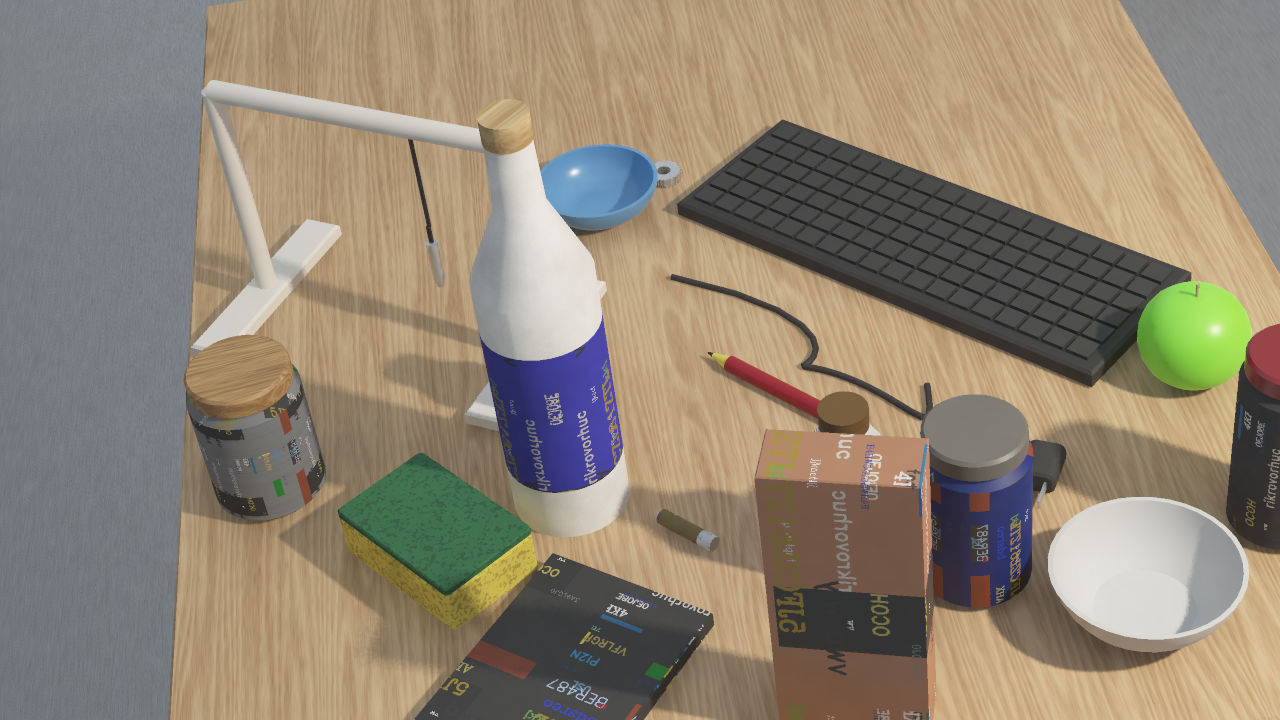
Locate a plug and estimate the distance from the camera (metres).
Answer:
(1046,466), 1.349 metres

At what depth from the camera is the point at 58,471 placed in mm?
2420

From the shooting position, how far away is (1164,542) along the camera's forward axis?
128.8cm

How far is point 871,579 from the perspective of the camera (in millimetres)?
1134

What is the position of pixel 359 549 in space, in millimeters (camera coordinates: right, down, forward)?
(-179, 121, 1364)

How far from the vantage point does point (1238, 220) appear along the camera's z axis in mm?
1541

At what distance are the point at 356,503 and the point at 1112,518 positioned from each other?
1.544 ft

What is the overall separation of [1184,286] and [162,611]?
4.061 ft

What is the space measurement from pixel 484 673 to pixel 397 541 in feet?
0.36

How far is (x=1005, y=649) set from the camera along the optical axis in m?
1.26

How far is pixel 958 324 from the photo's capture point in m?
1.48

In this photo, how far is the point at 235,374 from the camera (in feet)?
4.47

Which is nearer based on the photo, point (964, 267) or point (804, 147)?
point (964, 267)

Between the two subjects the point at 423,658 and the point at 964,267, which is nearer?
the point at 423,658

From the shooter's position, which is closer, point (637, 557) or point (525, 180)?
point (525, 180)

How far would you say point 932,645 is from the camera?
1197 mm

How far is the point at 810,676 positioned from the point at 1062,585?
172 millimetres

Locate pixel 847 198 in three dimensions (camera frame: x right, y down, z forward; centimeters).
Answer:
(15.4, -12.0, 158.4)
